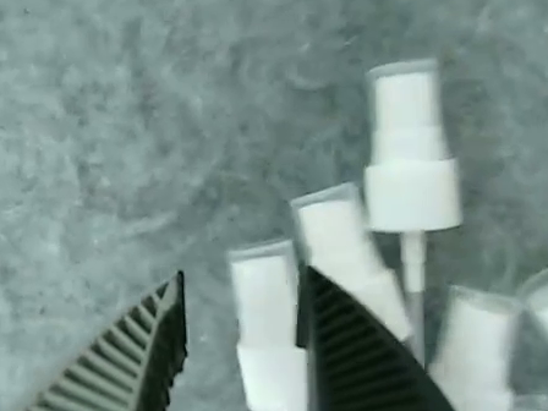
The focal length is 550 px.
Prompt: whether the surface at column 410, row 395 is farther from the viewer than the surface at column 350, row 37
[A] No
[B] Yes
Response: A

Prompt: Where along the depth axis is the surface at column 288, row 15, counting from the camera?
[A] 7 cm
[B] 16 cm
[C] 33 cm
Response: B

Prompt: distance the surface at column 202, row 230 and the surface at column 350, row 37
[A] 4 cm
[B] 2 cm
[C] 7 cm
Response: C

Prompt: does the camera sit more than 30 cm from the surface at column 226, row 284
[A] No
[B] Yes
Response: A

Prompt: Need depth of the surface at column 285, row 97 from the camera.
[A] 32 cm
[B] 16 cm
Response: B

Prompt: How far into the scene is the surface at column 399, row 256, counting from the camera?
[A] 8 cm
[B] 33 cm
[C] 68 cm
[D] 16 cm
Response: D

Prompt: the camera and the surface at column 202, row 230 less than 8 cm apart?
[A] Yes
[B] No
Response: B

Prompt: Work out how far the surface at column 288, row 15 is from the surface at column 285, row 97.
[A] 6 cm
[B] 2 cm
[C] 10 cm
[D] 4 cm
Response: B

